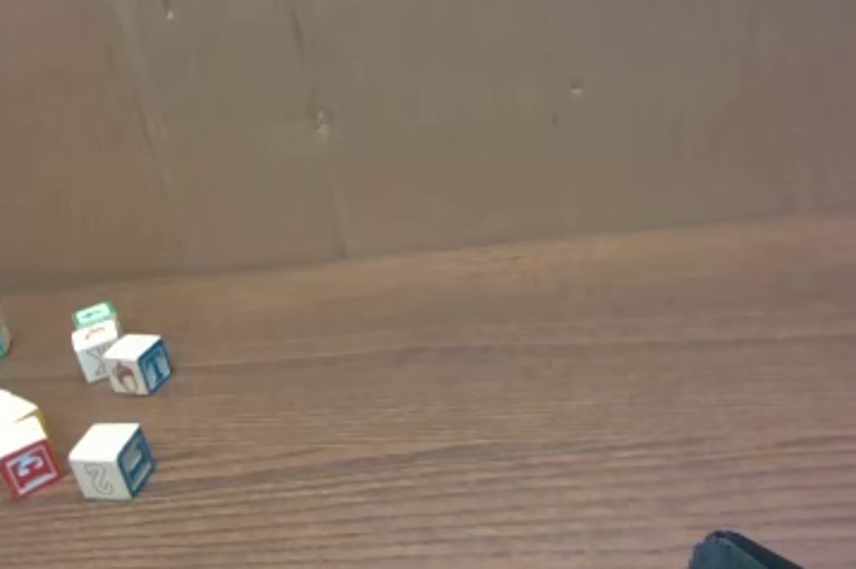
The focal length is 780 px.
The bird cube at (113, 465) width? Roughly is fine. 5 centimeters
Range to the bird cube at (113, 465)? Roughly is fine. 41 centimeters
